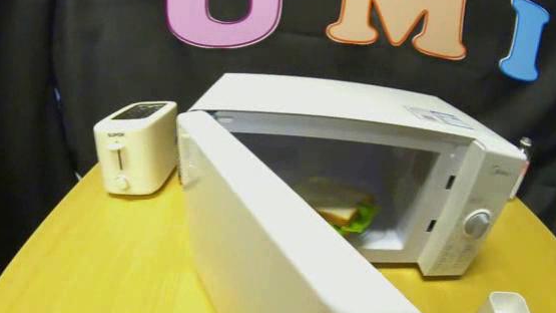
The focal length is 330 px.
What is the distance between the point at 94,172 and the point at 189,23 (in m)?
0.46

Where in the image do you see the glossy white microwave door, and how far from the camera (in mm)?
(320,286), 133 mm

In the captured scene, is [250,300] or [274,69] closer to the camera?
[250,300]

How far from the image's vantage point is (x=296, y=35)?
68.4 centimetres

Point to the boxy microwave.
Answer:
(431, 155)

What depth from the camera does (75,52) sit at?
2.209ft

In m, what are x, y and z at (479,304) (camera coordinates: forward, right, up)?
(0.346, 0.296, -0.220)

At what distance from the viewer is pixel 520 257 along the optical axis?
0.45 metres

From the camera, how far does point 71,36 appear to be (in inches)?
25.72

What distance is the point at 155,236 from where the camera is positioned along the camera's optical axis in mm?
475

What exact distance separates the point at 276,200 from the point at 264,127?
15.2 cm

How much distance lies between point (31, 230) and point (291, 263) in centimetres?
81.3

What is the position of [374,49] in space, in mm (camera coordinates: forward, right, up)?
(673, 214, 285)

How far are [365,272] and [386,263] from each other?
0.34 metres

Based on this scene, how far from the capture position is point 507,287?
378 millimetres

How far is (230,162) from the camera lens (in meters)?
0.24

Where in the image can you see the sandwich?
[346,206]

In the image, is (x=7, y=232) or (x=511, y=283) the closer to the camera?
(x=511, y=283)

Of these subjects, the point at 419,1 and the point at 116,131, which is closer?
the point at 116,131

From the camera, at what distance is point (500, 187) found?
333mm
